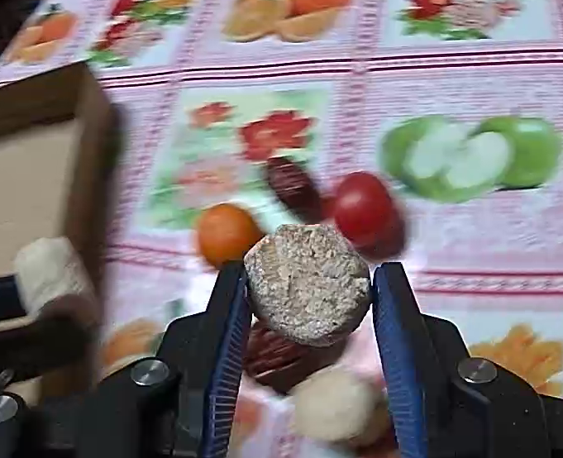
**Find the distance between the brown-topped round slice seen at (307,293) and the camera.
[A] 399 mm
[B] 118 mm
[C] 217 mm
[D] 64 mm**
[B] 118 mm

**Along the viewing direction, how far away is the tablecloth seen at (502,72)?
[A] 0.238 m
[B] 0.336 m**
[A] 0.238 m

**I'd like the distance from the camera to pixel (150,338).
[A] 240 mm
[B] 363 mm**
[A] 240 mm

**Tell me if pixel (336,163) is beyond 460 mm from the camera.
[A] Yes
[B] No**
[B] No

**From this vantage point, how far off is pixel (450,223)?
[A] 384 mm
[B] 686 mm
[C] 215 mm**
[C] 215 mm

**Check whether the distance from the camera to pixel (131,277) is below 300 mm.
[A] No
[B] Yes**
[B] Yes

